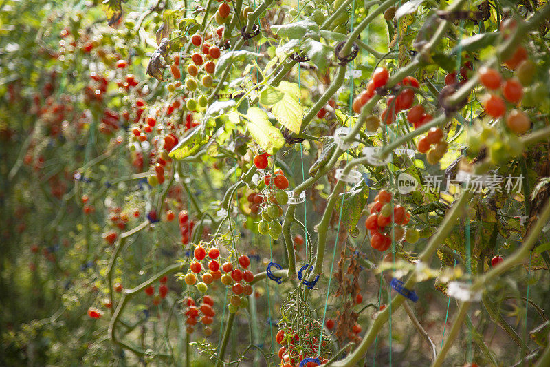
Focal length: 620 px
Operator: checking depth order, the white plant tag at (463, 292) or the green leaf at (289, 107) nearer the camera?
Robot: the white plant tag
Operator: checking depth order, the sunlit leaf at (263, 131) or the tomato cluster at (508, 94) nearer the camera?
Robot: the tomato cluster
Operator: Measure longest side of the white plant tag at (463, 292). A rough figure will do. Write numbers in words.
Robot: thirty-five millimetres
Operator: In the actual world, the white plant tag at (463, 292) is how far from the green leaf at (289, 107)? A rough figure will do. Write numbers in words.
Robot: three hundred sixty-eight millimetres
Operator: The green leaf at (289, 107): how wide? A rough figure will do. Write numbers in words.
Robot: forty-three millimetres
